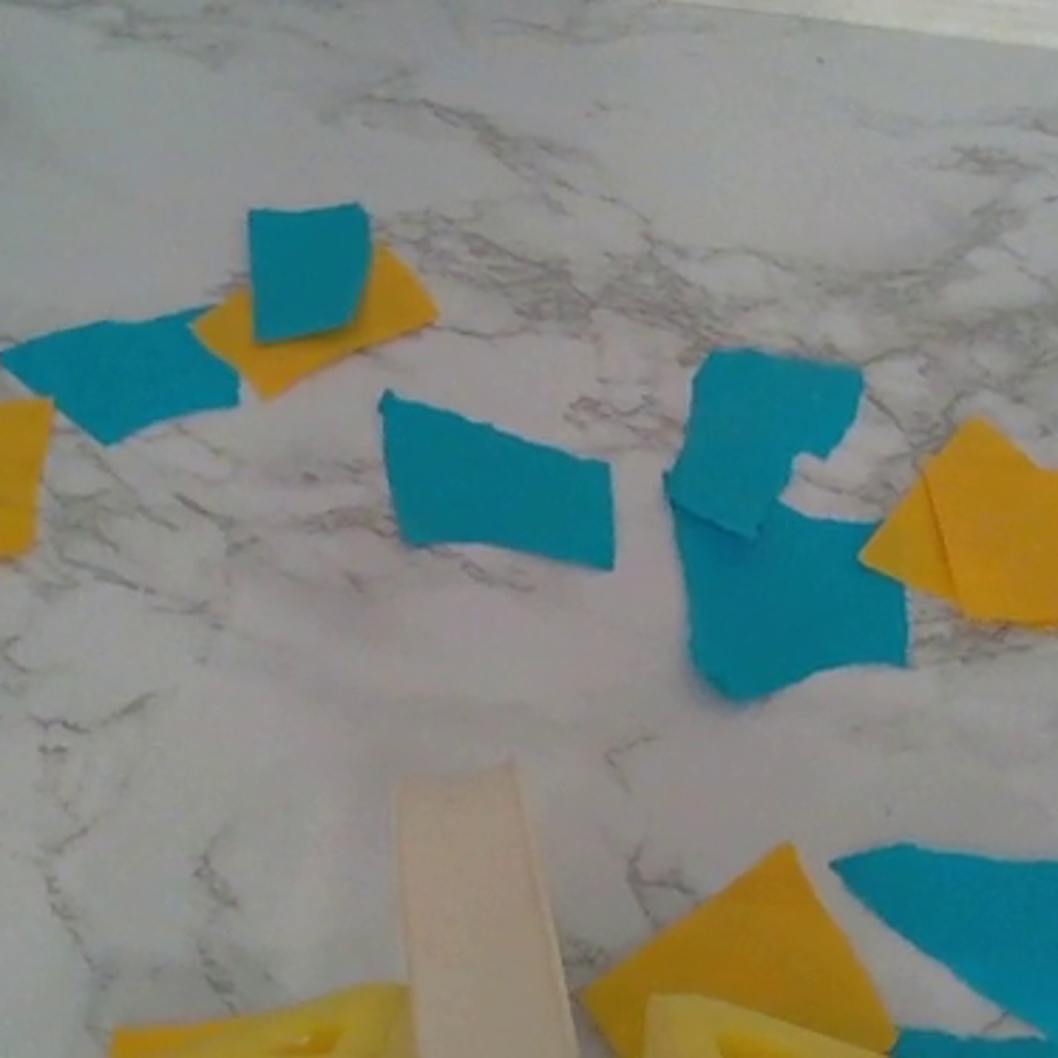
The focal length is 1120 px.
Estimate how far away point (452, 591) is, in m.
0.299
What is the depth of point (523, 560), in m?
0.305
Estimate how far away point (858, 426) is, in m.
0.331
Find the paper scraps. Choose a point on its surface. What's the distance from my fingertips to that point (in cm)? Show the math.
Where the fingertips would meet: at (531, 1044), depth ≈ 9.3 cm
Paper scraps: at (497, 483), depth ≈ 31.6 cm
Forward = object depth - fingertip depth = 31.6 - 9.3 = 22.3 cm
Right of the fingertips ≈ -0.8 cm
Down from the fingertips ≈ -7.3 cm
Total distance = √(forward² + right² + down²) = √(22.3² + (-0.8)² + (-7.3)²) = 23.5 cm
